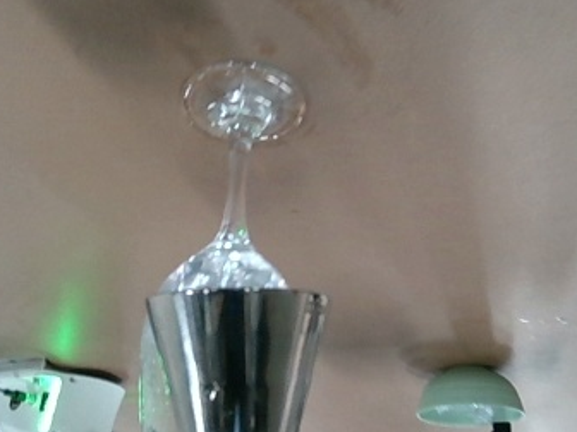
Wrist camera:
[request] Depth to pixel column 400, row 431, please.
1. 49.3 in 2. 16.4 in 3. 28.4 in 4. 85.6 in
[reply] 1
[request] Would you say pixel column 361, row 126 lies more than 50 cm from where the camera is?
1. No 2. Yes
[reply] 1
